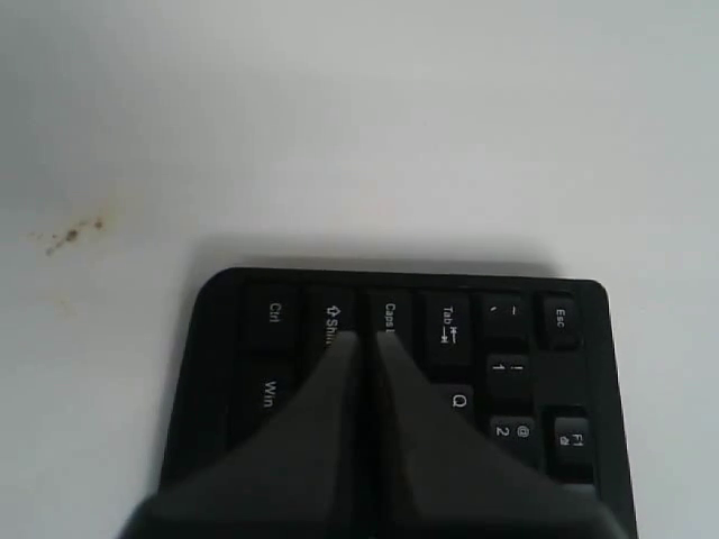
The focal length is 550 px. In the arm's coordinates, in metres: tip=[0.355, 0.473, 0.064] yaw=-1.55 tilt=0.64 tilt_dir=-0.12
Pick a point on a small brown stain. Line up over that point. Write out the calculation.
Small brown stain: pixel (73, 234)
Spot straight below the gripper: (337, 402)
Offset right in the image ~ -0.094 m
Offset up in the image ~ 0.056 m
Image right, in the arm's axes = (cos(yaw), sin(yaw)) = (cos(-1.55), sin(-1.55)) = (0.021, -1.000)
Image up, in the arm's axes = (-sin(yaw), cos(yaw)) = (1.000, 0.021)
Move = offset right * image right + offset up * image up = -0.094 * (0.021, -1.000) + 0.056 * (1.000, 0.021) = (0.054, 0.095) m
Goal = tip + move = (0.355, 0.473) + (0.054, 0.095) = (0.409, 0.568) m
Distance to move = sqrt(0.054**2 + 0.095**2) = 0.109 m
Lined up before moving (within 0.02 m)? 0.109 >= 0.02, so no
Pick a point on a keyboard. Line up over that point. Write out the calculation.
Keyboard: pixel (512, 377)
Spot straight below the gripper: (337, 402)
Offset right in the image ~ 0.054 m
Offset up in the image ~ 0.008 m
Image right, in the arm's axes = (cos(yaw), sin(yaw)) = (cos(-1.55), sin(-1.55)) = (0.021, -1.000)
Image up, in the arm's axes = (-sin(yaw), cos(yaw)) = (1.000, 0.021)
Move = offset right * image right + offset up * image up = 0.054 * (0.021, -1.000) + 0.008 * (1.000, 0.021) = (0.009, -0.054) m
Goal = tip + move = (0.355, 0.473) + (0.009, -0.054) = (0.364, 0.419) m
Distance to move = sqrt(0.009**2 + (-0.054)**2) = 0.055 m
Lined up before moving (within 0.02 m)? 0.055 >= 0.02, so no
